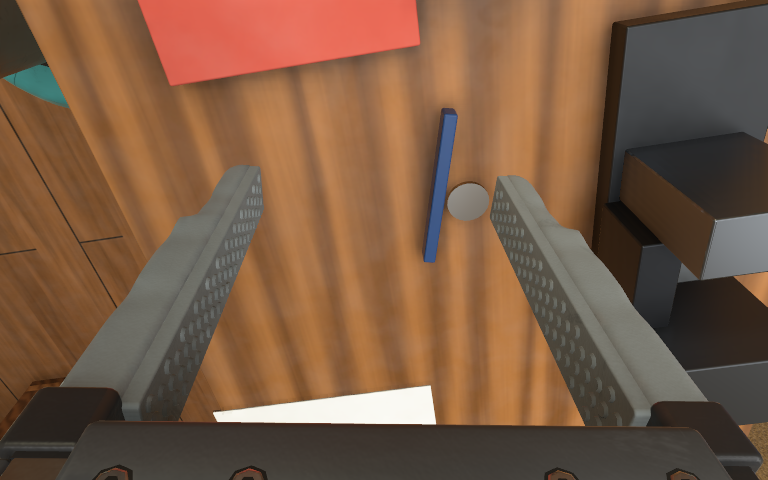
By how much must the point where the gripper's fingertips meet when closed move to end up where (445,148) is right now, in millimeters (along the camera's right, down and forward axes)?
(55, -62, 244)

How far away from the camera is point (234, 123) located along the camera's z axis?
1.362ft

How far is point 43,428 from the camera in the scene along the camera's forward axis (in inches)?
2.65

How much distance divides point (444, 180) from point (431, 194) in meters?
0.022

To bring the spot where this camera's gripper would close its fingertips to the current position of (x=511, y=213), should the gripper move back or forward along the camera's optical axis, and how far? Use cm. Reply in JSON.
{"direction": "back", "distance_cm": 1.9}

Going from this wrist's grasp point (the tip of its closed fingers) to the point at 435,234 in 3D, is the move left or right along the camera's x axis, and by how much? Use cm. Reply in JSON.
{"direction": "right", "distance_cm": 5.1}

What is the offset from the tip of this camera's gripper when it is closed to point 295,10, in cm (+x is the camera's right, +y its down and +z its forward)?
(-6.3, -15.2, 18.3)

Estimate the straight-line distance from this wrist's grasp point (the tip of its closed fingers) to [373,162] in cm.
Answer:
27.6

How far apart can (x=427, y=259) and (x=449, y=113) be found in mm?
146

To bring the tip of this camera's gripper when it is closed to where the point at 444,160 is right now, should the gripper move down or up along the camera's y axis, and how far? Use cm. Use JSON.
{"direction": "up", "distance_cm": 5.3}

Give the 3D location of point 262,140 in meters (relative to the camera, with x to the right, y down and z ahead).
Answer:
(-0.108, -0.089, 0.424)

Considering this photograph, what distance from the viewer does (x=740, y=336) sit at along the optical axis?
0.398 meters

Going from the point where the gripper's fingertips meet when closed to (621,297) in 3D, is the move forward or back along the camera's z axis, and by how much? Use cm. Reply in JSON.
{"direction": "back", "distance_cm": 6.1}

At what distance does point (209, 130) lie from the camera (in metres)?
0.418

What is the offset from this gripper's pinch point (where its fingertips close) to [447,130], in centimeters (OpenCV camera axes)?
(5.5, -7.6, 23.6)

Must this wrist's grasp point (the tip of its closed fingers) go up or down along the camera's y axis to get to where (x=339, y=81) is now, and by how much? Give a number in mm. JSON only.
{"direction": "up", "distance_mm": 116}

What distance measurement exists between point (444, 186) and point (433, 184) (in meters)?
0.011

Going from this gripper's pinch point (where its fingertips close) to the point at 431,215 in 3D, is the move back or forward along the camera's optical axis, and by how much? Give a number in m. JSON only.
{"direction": "forward", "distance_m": 0.278}

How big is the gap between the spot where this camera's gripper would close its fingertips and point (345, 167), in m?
0.279

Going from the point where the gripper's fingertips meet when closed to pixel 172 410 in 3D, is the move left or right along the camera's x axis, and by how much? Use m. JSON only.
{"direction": "left", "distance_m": 0.038}
